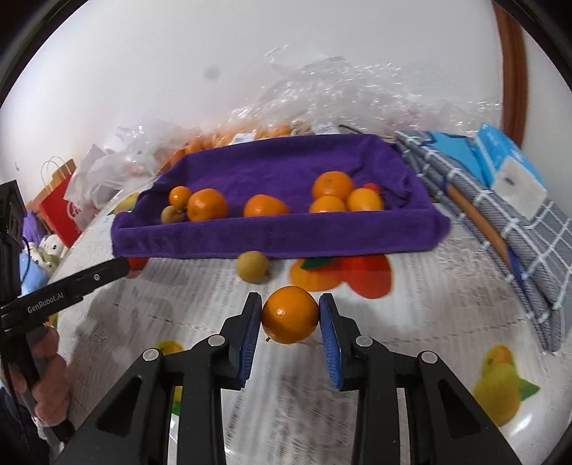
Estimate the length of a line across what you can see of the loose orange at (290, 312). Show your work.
Actual size ~ 3.1 cm
Edge pixels: (290, 285), (290, 344)
Apparent size = 344 - 285 = 59 px
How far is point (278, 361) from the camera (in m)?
0.13
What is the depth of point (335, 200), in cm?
18.6
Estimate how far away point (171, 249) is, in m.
0.20
